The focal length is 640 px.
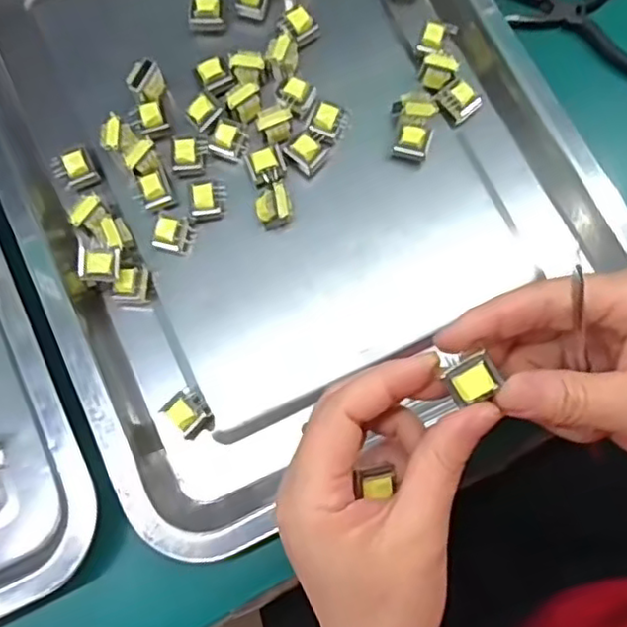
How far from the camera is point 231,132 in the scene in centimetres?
34.6

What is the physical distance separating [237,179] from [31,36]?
0.510ft

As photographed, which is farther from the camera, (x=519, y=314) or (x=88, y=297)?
(x=88, y=297)

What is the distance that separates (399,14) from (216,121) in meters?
0.135

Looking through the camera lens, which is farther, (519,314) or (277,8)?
(277,8)

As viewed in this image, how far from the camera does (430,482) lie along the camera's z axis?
0.239 metres

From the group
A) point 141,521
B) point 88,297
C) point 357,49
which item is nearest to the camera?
point 141,521

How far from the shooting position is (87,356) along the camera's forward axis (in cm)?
32.4

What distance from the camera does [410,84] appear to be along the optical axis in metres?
0.370

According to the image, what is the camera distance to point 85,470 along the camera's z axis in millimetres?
307

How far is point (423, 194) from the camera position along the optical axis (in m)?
0.355

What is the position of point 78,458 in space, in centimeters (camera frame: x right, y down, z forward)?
(-11.3, 7.0, 30.8)

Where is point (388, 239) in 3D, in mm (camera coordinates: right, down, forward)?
(41, -40, 350)

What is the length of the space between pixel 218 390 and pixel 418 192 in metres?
0.154

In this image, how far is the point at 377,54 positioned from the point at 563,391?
0.765 ft

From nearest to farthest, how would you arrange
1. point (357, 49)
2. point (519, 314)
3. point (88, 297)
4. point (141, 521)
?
1. point (519, 314)
2. point (141, 521)
3. point (88, 297)
4. point (357, 49)

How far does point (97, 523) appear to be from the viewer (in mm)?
302

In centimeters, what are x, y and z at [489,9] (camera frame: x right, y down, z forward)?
(9.9, -17.2, 36.1)

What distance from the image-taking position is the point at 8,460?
324 mm

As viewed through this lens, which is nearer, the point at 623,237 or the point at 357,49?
the point at 623,237

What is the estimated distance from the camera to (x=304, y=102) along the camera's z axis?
35.5cm

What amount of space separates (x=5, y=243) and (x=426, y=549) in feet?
0.838

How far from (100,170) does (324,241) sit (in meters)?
0.133
